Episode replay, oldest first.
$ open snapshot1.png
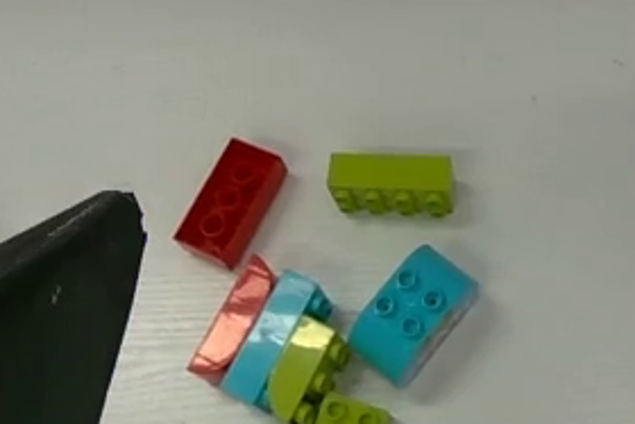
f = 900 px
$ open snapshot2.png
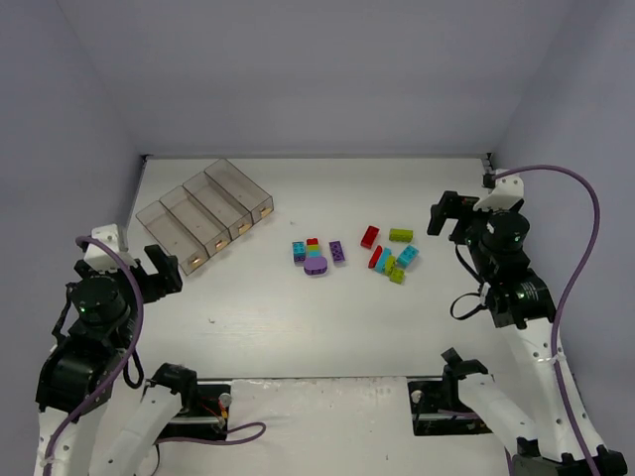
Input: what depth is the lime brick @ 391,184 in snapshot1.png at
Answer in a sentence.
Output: Its depth is about 45.4 centimetres.
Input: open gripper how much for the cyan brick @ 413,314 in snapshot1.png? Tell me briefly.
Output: Maybe 3.9 centimetres.
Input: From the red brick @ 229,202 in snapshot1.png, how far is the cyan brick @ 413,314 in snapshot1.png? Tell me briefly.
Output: Best guess: 12.4 centimetres.
